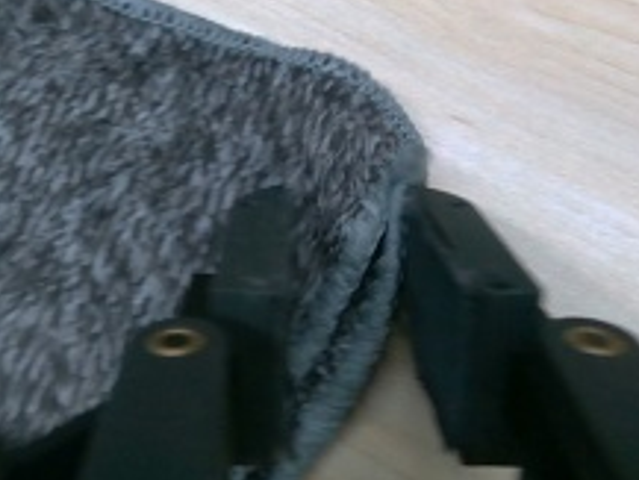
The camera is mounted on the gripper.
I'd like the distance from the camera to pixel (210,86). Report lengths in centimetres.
10cm.
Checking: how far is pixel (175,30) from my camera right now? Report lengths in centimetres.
11cm.
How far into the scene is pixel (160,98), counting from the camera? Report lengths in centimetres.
10cm.
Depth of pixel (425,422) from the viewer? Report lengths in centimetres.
11cm.
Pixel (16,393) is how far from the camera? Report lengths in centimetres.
9cm.
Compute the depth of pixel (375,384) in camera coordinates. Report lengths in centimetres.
10cm.
